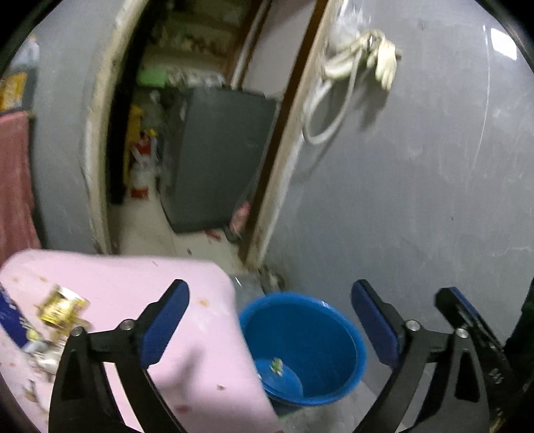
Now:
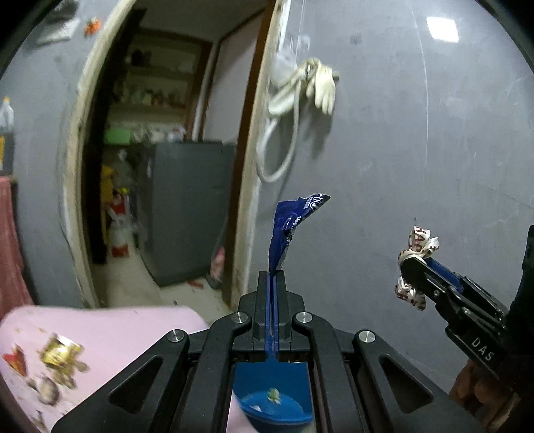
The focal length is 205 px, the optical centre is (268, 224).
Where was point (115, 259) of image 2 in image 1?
[133, 200]
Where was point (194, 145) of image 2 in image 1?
[234, 94]
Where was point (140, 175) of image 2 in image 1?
[172, 118]
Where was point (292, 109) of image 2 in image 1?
[349, 76]
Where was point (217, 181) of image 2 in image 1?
[253, 133]
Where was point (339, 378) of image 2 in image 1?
on the gripper
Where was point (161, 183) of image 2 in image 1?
[195, 127]
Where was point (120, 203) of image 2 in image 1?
[146, 145]
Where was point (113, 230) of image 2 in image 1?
[135, 171]
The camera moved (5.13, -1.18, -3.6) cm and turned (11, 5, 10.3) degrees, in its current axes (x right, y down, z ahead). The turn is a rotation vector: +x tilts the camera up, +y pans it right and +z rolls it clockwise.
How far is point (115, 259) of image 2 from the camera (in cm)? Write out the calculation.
Match in image 1: (133, 200)
Lens distortion: too large to triangulate
Depth by eye ≈ 123.9 cm
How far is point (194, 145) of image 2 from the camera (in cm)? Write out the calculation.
Match in image 1: (234, 94)
Lens distortion: too large to triangulate
Depth by eye ≈ 97.2 cm
